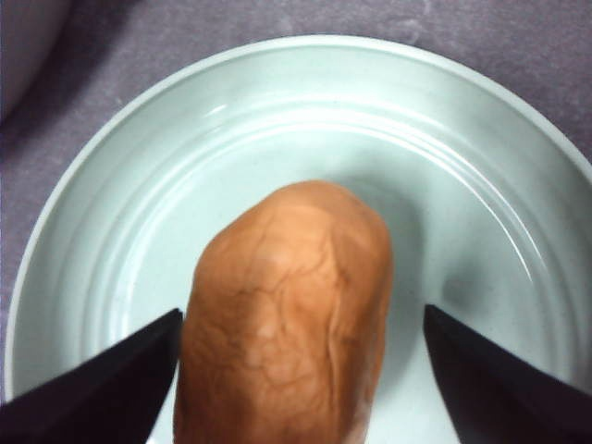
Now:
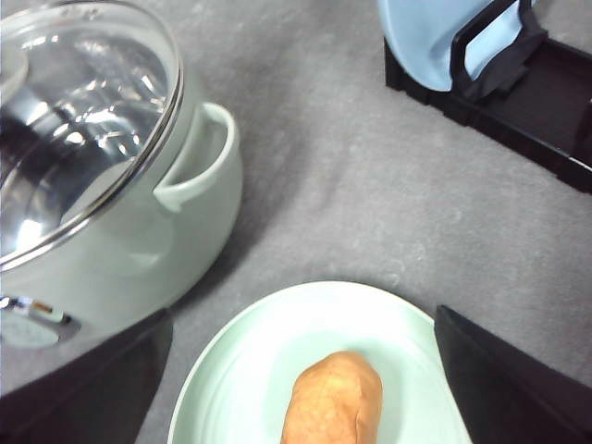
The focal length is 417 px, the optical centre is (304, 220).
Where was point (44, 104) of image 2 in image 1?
out of view
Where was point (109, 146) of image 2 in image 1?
out of view
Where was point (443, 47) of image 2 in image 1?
out of view
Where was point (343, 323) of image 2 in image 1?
[310, 130]
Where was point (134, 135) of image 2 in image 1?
out of view
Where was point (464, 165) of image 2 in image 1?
out of view
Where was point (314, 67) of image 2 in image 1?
out of view
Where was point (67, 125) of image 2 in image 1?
out of view
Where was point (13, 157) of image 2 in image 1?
out of view
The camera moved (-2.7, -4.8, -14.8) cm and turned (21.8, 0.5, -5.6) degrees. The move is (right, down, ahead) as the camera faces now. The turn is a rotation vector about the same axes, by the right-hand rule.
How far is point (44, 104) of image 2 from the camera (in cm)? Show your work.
Same point in image 1: out of view, so can't triangulate
Estimated depth ≈ 36.6 cm
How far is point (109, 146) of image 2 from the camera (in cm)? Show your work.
Same point in image 1: out of view, so can't triangulate
Estimated depth ≈ 39.3 cm
